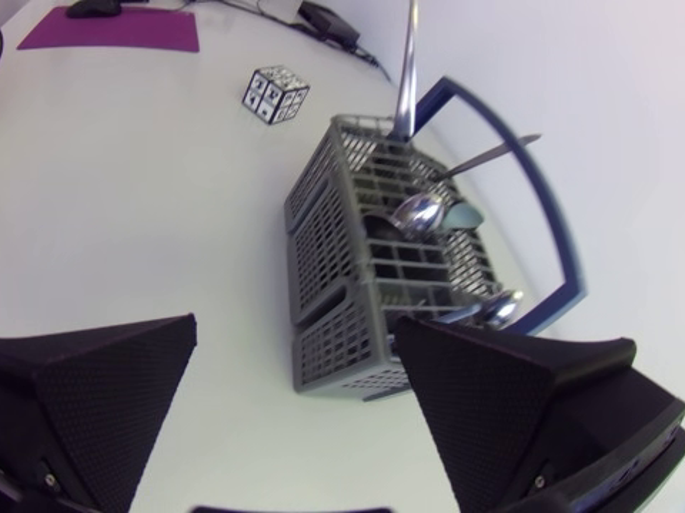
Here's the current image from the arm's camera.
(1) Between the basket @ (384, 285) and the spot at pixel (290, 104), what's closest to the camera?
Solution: The basket @ (384, 285)
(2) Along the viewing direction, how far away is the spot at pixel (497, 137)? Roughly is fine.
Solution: 62 centimeters
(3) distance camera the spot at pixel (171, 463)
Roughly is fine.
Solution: 17 centimeters
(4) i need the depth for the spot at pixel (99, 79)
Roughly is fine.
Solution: 30 centimeters
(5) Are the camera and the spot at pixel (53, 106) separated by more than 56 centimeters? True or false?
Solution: False
